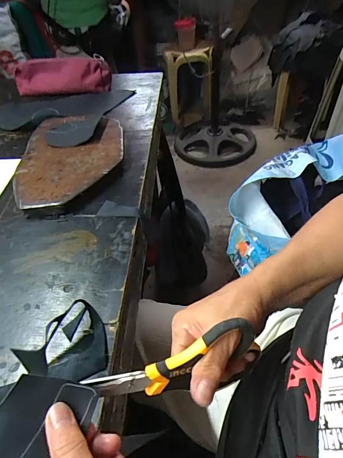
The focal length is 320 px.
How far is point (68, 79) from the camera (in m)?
0.73
